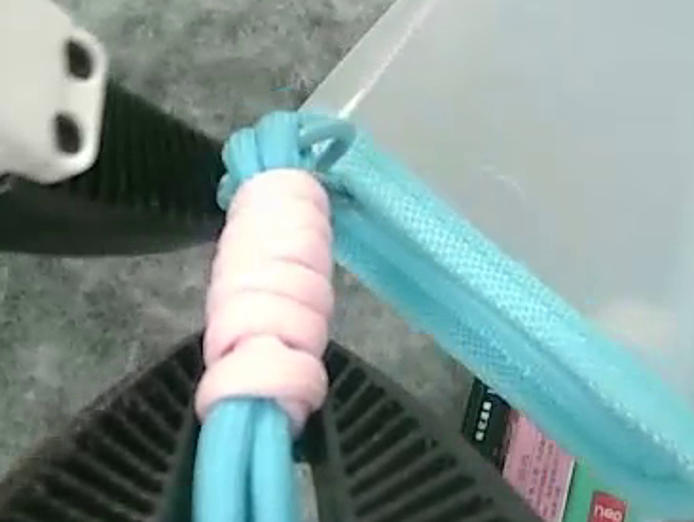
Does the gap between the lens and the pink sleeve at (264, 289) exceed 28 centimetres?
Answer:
No.
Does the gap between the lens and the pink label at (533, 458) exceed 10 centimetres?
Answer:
Yes.
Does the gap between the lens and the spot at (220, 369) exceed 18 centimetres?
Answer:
No.
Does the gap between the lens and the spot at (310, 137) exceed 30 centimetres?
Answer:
No.
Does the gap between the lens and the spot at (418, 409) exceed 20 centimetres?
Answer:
No.
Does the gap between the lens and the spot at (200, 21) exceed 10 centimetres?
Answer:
Yes.
